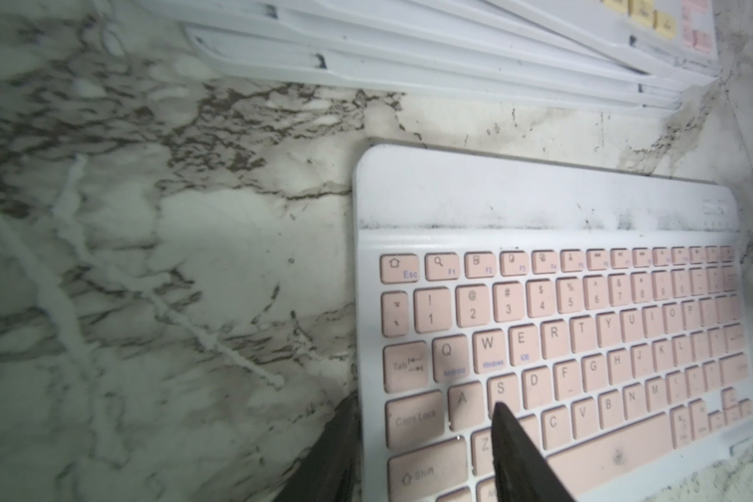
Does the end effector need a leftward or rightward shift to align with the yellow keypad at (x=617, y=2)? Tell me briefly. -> Hmm, right.
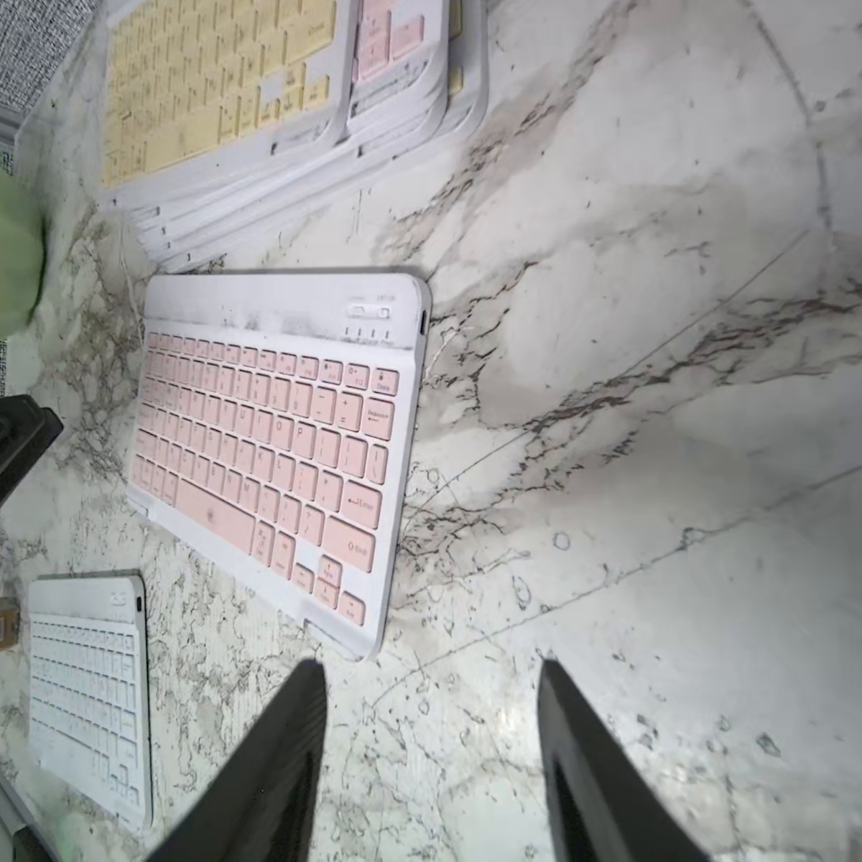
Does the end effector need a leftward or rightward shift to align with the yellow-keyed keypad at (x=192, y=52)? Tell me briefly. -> Hmm, left.
